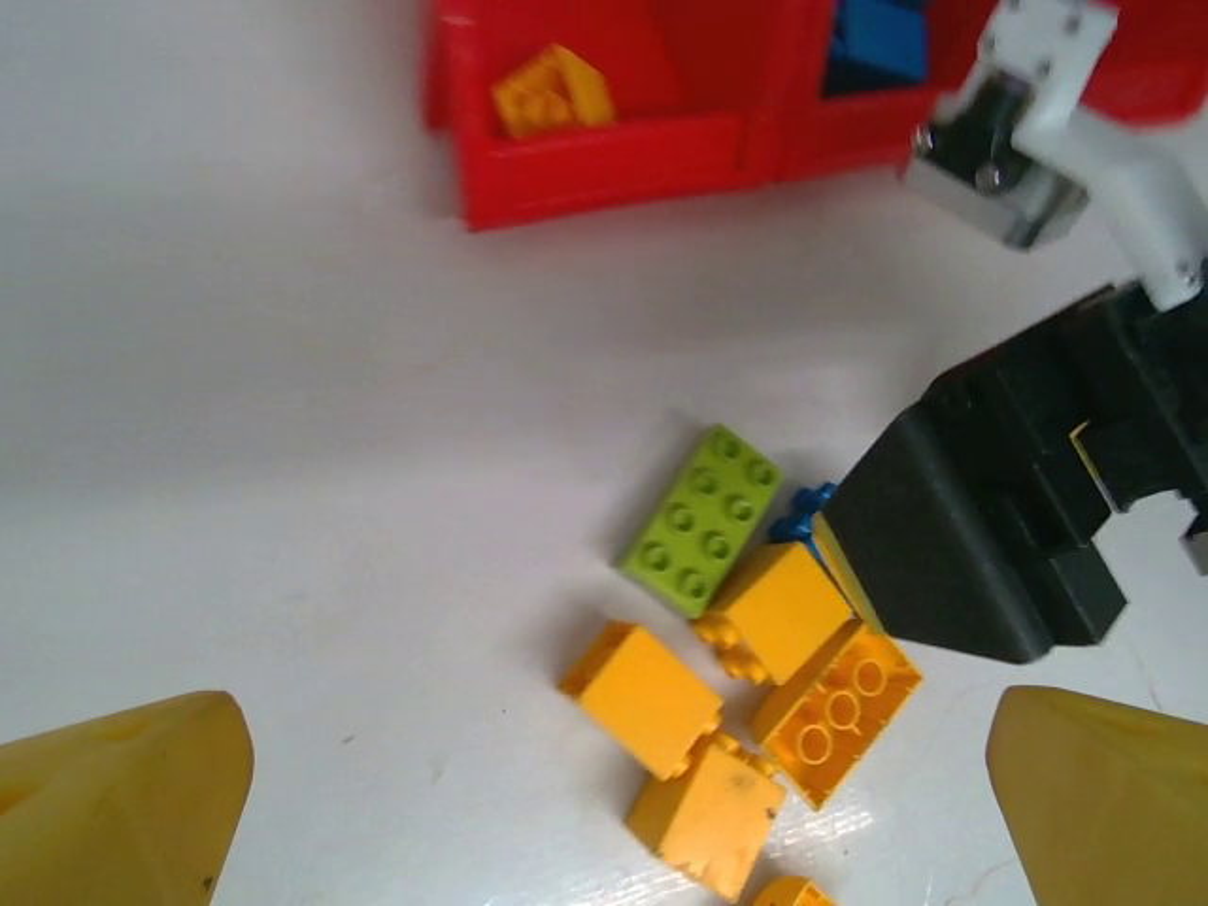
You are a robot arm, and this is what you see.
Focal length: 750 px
- is the green brick at [706, 518] narrow enough for a gripper opening of 0.02 m?
A) Yes B) No
- B
- Should the yellow brick at [631, 684] go down or up in the frame in order to reach the green brick at [706, 518]?
A) down B) up
- B
